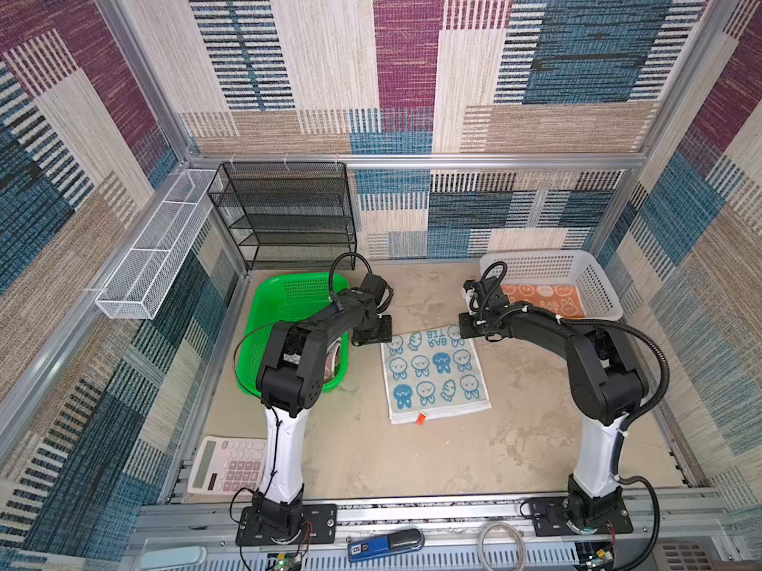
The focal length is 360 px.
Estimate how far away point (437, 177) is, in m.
1.033
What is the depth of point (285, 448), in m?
0.603
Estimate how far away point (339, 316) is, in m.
0.674
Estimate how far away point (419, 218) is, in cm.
114.1
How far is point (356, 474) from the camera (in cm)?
81.0
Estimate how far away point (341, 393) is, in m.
0.938
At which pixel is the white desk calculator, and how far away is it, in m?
(222, 465), 0.809 m
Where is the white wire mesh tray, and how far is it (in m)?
(139, 284), 0.719 m
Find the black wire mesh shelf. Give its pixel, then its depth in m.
(285, 215), 1.116 m
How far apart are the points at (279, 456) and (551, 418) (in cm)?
63.9
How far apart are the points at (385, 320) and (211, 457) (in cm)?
50.2
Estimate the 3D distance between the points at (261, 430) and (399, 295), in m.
0.634
